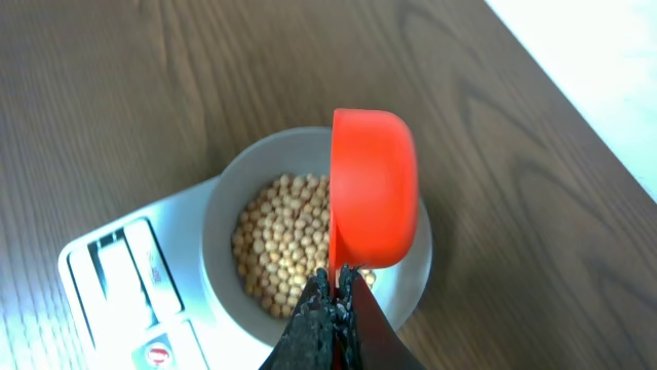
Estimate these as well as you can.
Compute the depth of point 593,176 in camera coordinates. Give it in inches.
Roughly 12.4 in.
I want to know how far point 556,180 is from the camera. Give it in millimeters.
Estimated at 307 mm.
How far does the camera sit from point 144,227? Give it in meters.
I'd estimate 0.220 m.
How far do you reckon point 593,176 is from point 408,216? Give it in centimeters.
The distance is about 31.5 cm.
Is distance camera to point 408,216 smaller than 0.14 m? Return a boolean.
True
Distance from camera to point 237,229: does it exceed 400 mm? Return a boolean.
False
